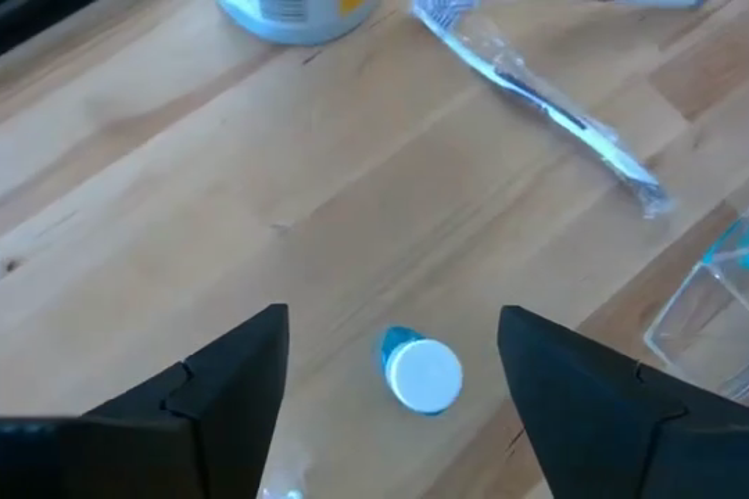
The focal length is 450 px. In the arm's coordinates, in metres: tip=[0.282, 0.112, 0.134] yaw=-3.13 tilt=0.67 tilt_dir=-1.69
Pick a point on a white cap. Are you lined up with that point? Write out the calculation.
White cap: pixel (425, 374)
Spot straight below the gripper: (345, 368)
Gap right in the image ≈ 0.017 m
Gap up in the image ≈ -0.008 m
Image right, in the arm's axes = (cos(yaw), sin(yaw)) = (cos(-3.13), sin(-3.13)) = (-1.000, -0.012)
Image up, in the arm's axes = (-sin(yaw), cos(yaw)) = (0.012, -1.000)
Move = gap right × image right + gap up × image up = 0.017 × (-1.000, -0.012) + (-0.008) × (0.012, -1.000) = (-0.017, 0.008) m
Goal = tip + move = (0.282, 0.112) + (-0.017, 0.008) = (0.265, 0.120) m
Distance to move = √((-0.017)² + 0.008²) = 0.019 m
Lined up (within 0.02 m)? 0.019 < 0.02, so yes
